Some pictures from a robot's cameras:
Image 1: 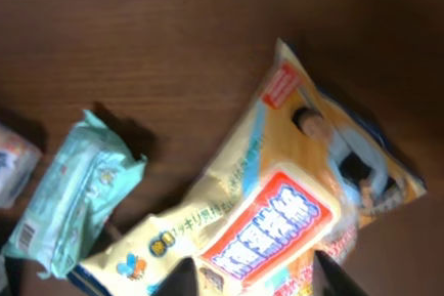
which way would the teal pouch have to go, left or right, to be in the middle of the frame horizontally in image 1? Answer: Right.
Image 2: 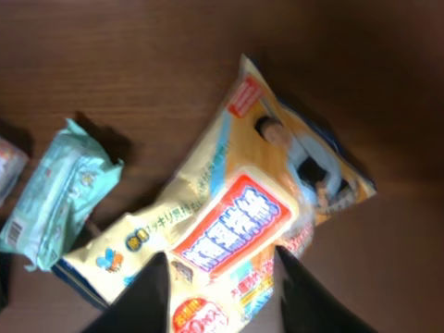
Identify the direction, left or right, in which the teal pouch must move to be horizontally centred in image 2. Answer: Right.
